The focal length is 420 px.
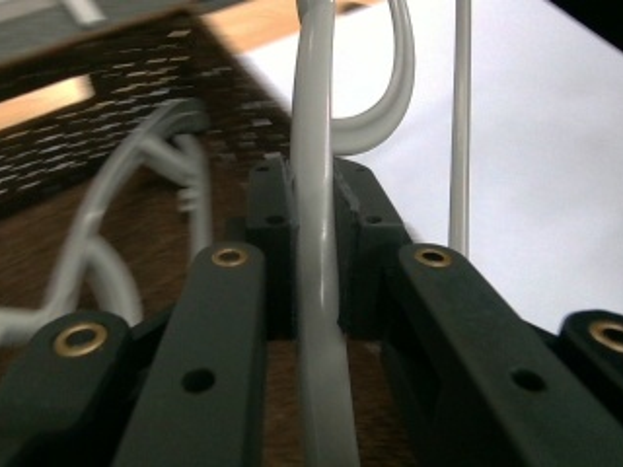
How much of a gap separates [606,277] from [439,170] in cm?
17.5

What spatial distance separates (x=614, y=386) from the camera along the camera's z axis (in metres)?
0.059

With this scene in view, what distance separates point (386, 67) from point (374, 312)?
446 millimetres

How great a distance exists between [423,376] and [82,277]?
291mm

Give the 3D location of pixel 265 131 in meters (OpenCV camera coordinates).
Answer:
(-0.033, -0.072, 0.295)

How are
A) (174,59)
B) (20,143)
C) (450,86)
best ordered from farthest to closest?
(450,86) → (174,59) → (20,143)

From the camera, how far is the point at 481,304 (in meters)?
0.069

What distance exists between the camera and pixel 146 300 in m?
0.300

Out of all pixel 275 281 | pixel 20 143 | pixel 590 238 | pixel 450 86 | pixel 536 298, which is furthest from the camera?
pixel 450 86

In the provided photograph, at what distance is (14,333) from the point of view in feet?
0.732

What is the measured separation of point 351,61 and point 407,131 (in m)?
0.110

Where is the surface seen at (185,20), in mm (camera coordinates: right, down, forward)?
(-94, -159, 306)

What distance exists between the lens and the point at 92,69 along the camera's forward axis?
287mm

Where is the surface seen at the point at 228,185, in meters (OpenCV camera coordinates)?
(-0.072, -0.041, 0.363)

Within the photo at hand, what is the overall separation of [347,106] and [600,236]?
0.899ft

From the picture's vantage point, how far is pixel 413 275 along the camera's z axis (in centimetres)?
7.6

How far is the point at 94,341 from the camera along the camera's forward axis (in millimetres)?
61

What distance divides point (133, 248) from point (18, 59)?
146 mm

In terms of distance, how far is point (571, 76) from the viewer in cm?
53.9

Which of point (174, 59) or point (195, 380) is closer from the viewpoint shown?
point (195, 380)

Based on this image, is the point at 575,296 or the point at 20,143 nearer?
the point at 20,143

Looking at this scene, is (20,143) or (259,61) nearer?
(20,143)

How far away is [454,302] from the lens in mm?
69
